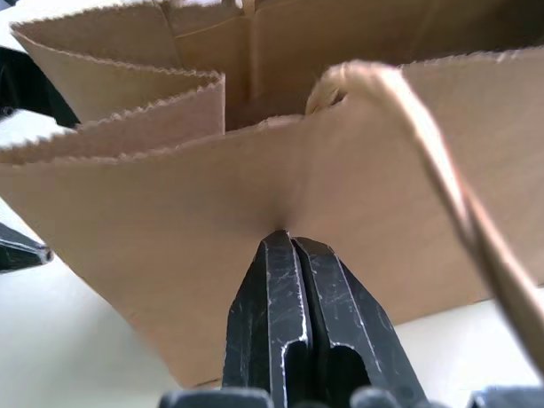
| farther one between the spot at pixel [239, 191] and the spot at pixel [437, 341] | the spot at pixel [437, 341] |
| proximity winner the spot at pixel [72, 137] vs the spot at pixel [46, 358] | the spot at pixel [72, 137] |
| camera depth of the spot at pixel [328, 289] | 6.7cm |
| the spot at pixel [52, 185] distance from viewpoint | 7.4cm |
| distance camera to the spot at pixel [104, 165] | 7.4cm |
